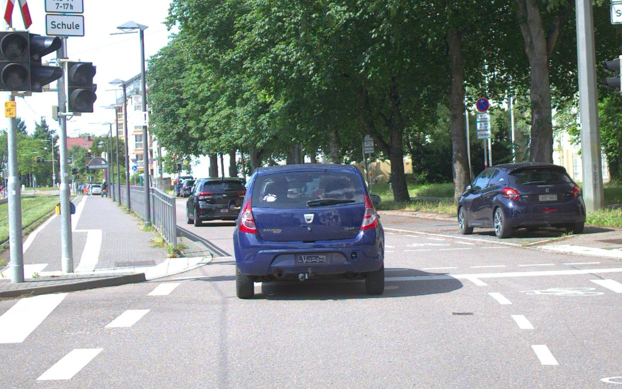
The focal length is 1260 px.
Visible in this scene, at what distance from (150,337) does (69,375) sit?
6.42 feet

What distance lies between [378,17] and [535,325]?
84.9 ft

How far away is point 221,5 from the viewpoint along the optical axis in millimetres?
44561

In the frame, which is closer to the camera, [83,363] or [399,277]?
[83,363]

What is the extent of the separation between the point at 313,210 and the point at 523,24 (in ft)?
90.0

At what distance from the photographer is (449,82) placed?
1601 inches

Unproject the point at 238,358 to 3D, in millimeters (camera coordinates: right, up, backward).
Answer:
(-573, -1294, -10056)

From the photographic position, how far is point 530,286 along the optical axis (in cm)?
1519

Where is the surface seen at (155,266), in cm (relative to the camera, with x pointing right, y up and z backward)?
(-241, -111, -1958)

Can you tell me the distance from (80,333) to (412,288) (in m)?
4.74

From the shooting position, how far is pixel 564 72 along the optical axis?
37.1m

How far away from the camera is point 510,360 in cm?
981

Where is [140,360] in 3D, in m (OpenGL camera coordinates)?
(-1.36, -1.31, -10.09)

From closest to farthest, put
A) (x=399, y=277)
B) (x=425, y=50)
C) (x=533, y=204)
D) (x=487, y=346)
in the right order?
(x=487, y=346), (x=399, y=277), (x=533, y=204), (x=425, y=50)

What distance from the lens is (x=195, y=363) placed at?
32.3ft

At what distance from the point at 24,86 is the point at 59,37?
3031 mm

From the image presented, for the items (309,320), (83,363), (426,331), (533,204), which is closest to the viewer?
(83,363)

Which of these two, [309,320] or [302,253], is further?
[302,253]

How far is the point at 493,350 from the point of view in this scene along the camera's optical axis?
10.4 metres

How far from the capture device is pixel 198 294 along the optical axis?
1499cm

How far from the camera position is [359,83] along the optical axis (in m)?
47.7

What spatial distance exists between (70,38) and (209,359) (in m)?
9.75

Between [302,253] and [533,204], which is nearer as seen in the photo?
[302,253]
